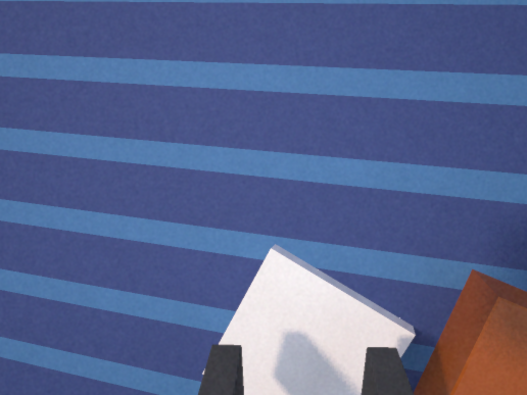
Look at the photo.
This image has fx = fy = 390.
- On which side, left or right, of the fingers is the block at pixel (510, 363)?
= right
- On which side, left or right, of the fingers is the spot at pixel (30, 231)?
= left
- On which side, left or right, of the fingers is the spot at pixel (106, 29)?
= left
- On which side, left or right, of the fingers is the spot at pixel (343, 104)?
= right
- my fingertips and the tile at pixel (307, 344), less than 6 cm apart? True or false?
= true
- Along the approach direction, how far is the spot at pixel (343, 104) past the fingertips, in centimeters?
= 6
